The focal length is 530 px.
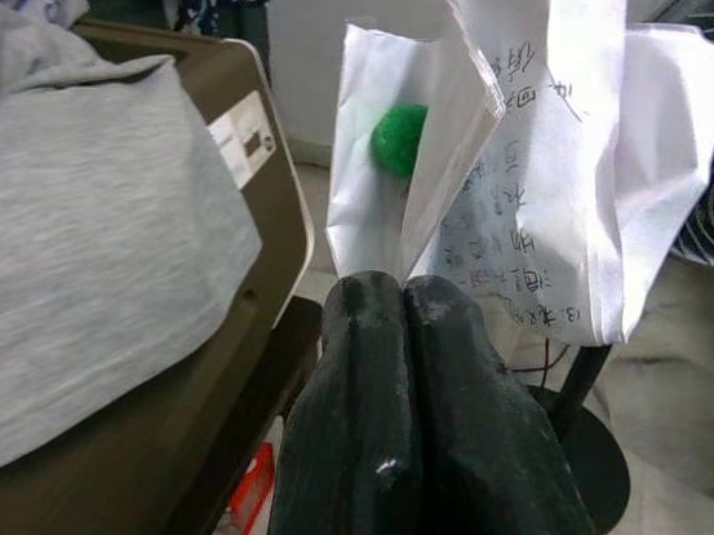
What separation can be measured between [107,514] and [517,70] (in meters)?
0.264

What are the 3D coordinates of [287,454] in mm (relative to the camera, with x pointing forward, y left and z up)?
(65, 9, -23)

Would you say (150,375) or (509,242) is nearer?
(509,242)

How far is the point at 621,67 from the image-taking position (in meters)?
0.101

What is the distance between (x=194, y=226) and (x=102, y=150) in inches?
2.03

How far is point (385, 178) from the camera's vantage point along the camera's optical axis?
0.454 ft

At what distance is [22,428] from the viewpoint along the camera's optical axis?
19.0 cm

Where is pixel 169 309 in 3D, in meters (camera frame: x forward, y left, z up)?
(0.237, 0.084, -0.019)

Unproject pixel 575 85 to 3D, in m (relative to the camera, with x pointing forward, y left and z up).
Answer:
(0.099, -0.041, 0.034)

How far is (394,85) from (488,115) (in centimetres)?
4.3

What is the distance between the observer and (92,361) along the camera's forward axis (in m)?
0.209

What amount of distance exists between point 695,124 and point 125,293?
0.675 feet

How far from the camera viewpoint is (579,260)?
3.92 inches

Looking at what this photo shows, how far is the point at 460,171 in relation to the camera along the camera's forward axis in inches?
4.11

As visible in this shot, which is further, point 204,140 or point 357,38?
point 204,140

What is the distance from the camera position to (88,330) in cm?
20.8

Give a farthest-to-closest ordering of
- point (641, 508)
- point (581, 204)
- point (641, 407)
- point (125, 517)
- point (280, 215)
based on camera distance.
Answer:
point (641, 407), point (641, 508), point (280, 215), point (125, 517), point (581, 204)

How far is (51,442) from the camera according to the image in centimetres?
21.9

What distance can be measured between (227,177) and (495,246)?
22.7 cm

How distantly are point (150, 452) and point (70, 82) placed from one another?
0.640 ft

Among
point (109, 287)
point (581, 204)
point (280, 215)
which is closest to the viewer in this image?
point (581, 204)

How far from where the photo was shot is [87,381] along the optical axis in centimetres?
20.6

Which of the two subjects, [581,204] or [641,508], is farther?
[641,508]
